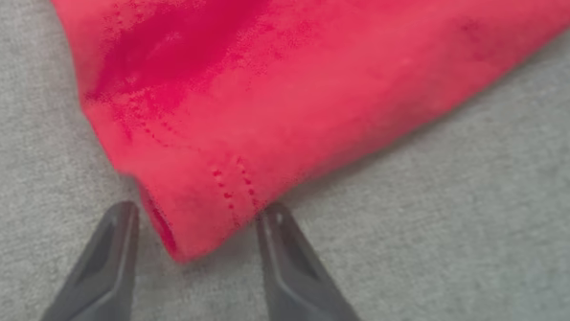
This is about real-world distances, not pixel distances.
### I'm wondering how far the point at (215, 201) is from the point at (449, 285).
Approx. 58 mm.

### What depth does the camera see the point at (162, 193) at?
Approx. 101 mm.

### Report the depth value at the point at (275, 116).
Approx. 117 mm.

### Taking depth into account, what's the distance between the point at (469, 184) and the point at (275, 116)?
Approx. 51 mm.

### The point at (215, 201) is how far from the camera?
Approx. 105 mm.

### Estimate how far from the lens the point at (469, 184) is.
Approx. 125 mm.

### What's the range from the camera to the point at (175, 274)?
Approx. 105 mm.

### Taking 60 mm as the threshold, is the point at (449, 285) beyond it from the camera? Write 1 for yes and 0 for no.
1

